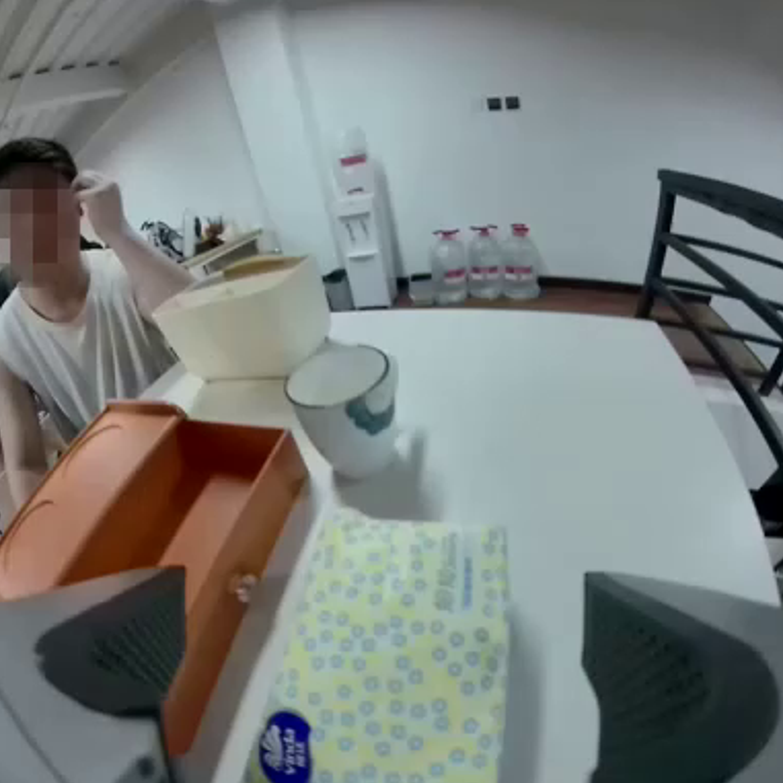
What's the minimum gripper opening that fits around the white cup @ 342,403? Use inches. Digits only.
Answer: 2.8
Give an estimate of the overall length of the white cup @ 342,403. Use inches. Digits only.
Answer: 4.1
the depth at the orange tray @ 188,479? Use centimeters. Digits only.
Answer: 26.8
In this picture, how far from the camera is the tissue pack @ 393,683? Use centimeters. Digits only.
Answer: 11.2
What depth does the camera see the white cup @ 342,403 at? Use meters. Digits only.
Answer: 0.196
